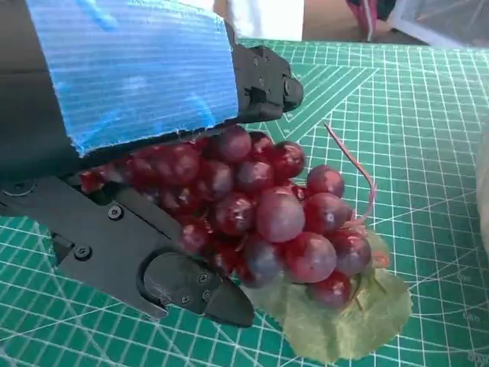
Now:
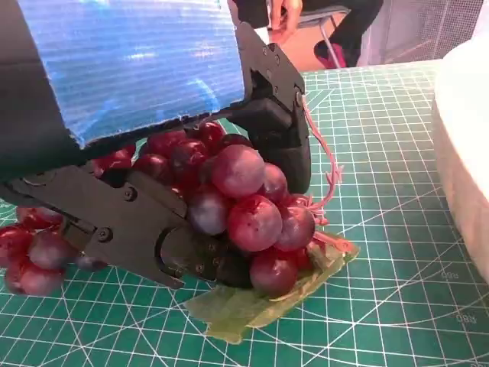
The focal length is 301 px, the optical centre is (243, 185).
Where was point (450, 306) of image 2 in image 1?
[459, 305]
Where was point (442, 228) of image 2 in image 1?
[464, 234]
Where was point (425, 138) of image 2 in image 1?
[463, 139]
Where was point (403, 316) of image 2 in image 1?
[418, 308]
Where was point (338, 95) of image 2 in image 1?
[381, 77]
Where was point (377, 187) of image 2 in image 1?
[410, 185]
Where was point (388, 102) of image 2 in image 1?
[432, 93]
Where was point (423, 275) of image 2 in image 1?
[441, 275]
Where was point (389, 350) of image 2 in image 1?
[402, 334]
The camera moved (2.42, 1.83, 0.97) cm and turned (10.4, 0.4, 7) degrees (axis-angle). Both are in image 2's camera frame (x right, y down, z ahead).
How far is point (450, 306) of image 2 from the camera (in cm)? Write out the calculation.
In image 1: (459, 305)
Lens distortion: small
With the camera's turn undone = (459, 305) rotated by (-10.4, -0.4, -7) degrees = (492, 342)
Parallax in x = 492 - 450 = 42 px
Pixels from centre = 492 - 243 = 249 px
Depth = (focal length * move right - pixels from centre * move ahead) / parallax = (301 * 2.42 - 249 * 0.97) / 42 = (728.42 - 241.53) / 42 = 486.89 / 42 = 11.6 cm
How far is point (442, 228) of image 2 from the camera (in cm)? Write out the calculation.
In image 1: (464, 234)
Lens distortion: small
With the camera's turn undone = (464, 234) rotated by (-10.4, -0.4, -7) degrees = (477, 263)
Parallax in x = 477 - 442 = 35 px
Pixels from centre = 477 - 243 = 234 px
Depth = (focal length * move right - pixels from centre * move ahead) / parallax = (301 * 2.42 - 234 * 0.97) / 35 = (728.42 - 226.98) / 35 = 501.44 / 35 = 14.3 cm
